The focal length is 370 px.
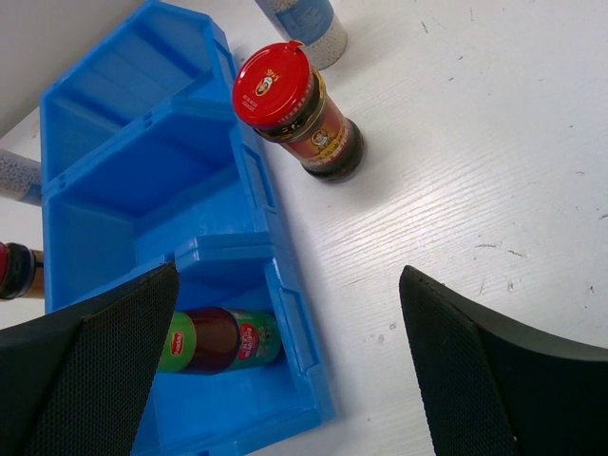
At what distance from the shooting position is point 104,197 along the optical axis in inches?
17.16

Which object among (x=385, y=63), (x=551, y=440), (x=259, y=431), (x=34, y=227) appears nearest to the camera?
(x=551, y=440)

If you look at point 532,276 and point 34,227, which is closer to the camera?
point 532,276

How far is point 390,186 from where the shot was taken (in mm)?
352

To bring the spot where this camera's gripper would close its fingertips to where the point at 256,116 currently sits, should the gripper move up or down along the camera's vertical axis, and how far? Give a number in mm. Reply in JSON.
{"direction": "up", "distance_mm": 101}

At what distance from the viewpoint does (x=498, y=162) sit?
12.35 inches

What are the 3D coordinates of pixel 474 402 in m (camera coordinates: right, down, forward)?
(0.041, 0.040, 0.088)

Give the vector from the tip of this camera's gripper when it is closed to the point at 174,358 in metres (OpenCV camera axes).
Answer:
(-0.079, 0.065, 0.093)

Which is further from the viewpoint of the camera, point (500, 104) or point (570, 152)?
point (500, 104)

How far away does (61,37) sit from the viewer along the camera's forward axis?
0.622 meters

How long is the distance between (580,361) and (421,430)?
281 mm

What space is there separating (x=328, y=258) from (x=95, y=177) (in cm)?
26.6

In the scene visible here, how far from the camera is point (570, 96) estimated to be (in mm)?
299

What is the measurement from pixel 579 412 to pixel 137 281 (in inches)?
4.69

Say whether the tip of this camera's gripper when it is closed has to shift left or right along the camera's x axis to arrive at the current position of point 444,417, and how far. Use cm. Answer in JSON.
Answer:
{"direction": "right", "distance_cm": 4.7}

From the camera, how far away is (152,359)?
12.6 centimetres

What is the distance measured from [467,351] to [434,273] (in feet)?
0.780

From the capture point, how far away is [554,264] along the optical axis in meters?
0.280

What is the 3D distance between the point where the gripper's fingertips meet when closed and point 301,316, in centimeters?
18.8

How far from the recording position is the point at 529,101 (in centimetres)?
31.2

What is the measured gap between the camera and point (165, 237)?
470mm

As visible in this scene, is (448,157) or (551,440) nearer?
(551,440)

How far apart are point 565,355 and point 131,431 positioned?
0.379ft

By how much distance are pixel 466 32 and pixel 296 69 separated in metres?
0.200

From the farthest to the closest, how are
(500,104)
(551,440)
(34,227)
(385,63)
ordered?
(34,227), (385,63), (500,104), (551,440)

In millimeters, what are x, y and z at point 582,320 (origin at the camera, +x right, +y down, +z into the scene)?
(201, 63, 265)

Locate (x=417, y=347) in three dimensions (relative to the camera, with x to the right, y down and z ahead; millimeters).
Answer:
(40, 40, 130)
